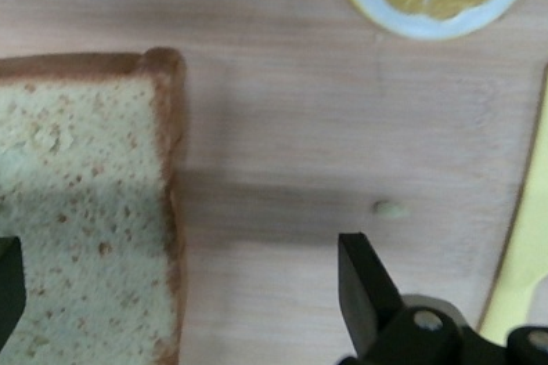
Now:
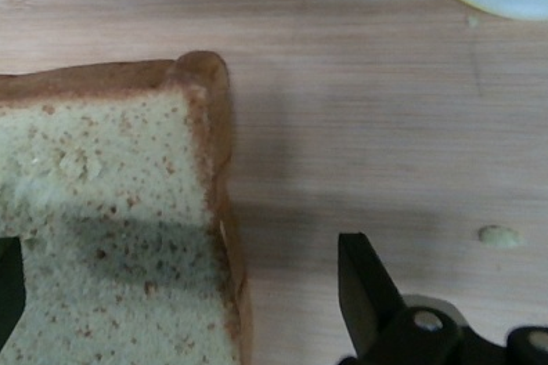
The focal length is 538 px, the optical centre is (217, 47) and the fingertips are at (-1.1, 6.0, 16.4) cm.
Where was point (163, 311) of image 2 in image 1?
[114, 270]
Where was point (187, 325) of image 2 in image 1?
[133, 282]
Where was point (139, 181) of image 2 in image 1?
[104, 154]
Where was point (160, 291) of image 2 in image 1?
[113, 251]
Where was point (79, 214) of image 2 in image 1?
[47, 182]
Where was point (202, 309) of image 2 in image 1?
[149, 267]
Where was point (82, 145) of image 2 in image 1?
[57, 121]
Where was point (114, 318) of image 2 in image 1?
[68, 277]
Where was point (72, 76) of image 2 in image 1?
[53, 61]
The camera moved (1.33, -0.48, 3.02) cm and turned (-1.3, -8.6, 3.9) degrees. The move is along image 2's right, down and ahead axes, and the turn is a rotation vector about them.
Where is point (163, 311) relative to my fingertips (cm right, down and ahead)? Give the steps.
In image 1: (114, 270)
Lens distortion: small
Without the rotation = (114, 270) rotated by (1.3, 8.6, -3.9) degrees = (211, 256)
Shift in y = 256 - 311 = -55 px
Pixels from centre = 256 - 47 = 209 px
Depth = (focal length * move down - pixels from centre * move ahead) / shift = (538 * (-0.48) - 209 * 3.02) / (-55) = (-258.24 - 631.18) / (-55) = -889.42 / (-55) = 16.2 cm
Right of the camera = (x - centre x) * depth / focal length = (163 - 217) * 16.2 / 538 = -1.6 cm
Down from the camera = (y - centre y) * depth / focal length = (311 - 47) * 16.2 / 538 = 7.9 cm
Offset = (right, down, depth) - fingertips = (-1.6, 7.9, 16.2) - (-1.1, 6.0, 16.4) = (-0.5, 1.9, -0.2) cm
Is that point where the fingertips would close? no
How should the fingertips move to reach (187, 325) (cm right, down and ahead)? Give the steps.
In image 1: (133, 282)
Lens distortion: small
Without the rotation = (133, 282) rotated by (1.3, 8.6, -3.9) degrees = (230, 268)
Shift in y = 268 - 325 = -57 px
Pixels from centre = 268 - 47 = 221 px
Depth = (focal length * move down - pixels from centre * move ahead) / shift = (538 * (-0.48) - 221 * 3.02) / (-57) = (-258.24 - 667.42) / (-57) = -925.66 / (-57) = 16.2 cm
Right of the camera = (x - centre x) * depth / focal length = (187 - 217) * 16.2 / 538 = -0.9 cm
Down from the camera = (y - centre y) * depth / focal length = (325 - 47) * 16.2 / 538 = 8.4 cm
Offset = (right, down, depth) - fingertips = (-0.9, 8.4, 16.2) - (-1.1, 6.0, 16.4) = (0.2, 2.4, -0.2) cm
Is that point where the fingertips would close? no
